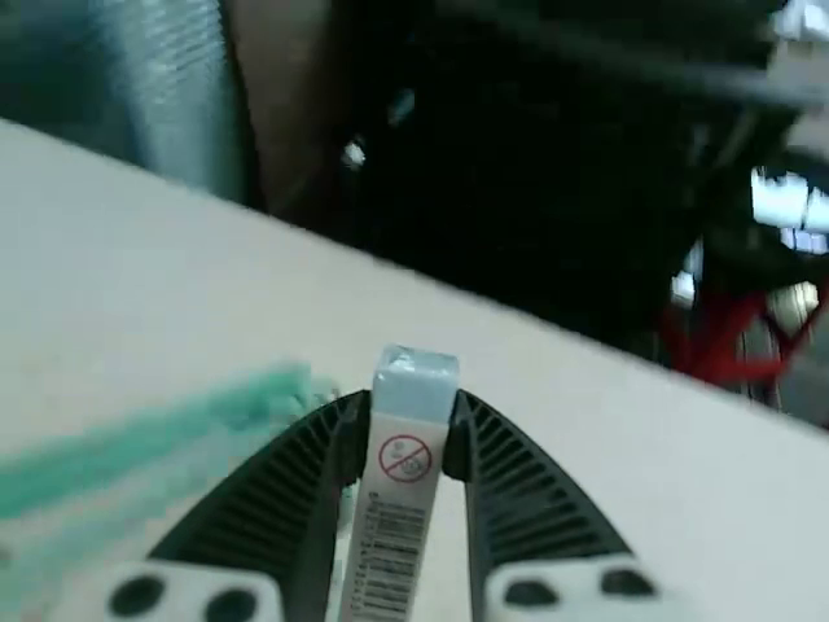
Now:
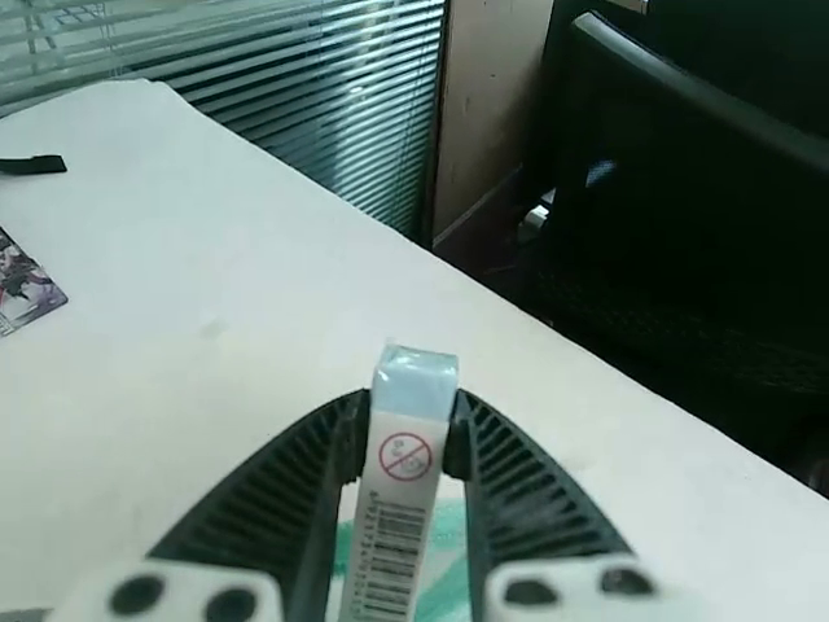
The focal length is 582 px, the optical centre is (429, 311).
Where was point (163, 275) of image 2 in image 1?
out of view
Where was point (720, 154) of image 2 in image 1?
[478, 63]
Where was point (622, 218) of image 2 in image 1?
[418, 143]
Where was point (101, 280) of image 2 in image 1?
out of view
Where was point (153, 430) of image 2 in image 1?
out of view
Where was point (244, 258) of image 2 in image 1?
[22, 247]
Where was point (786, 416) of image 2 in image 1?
[600, 297]
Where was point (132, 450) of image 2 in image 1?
out of view
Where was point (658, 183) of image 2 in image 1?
[438, 102]
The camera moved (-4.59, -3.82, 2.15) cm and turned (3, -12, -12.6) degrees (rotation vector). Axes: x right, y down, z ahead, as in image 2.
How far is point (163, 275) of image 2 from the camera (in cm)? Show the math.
Same point in image 1: out of view, so can't triangulate
Estimated depth ~ 48.5 cm
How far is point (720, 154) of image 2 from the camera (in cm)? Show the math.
Same point in image 1: (478, 63)
Lens distortion: small
With the camera's turn undone = (478, 63) rotated by (-3, 12, 12.6) degrees = (654, 117)
Shift in x = 654 - 720 = -66 px
Pixels from centre = 654 - 429 = 225 px
Depth = (focal length * move right - pixels from centre * move ahead) / shift = (582 * (-4.59) - 225 * 2.15) / (-66) = (-2671.38 - 483.75) / (-66) = -3155.13 / (-66) = 47.8 cm
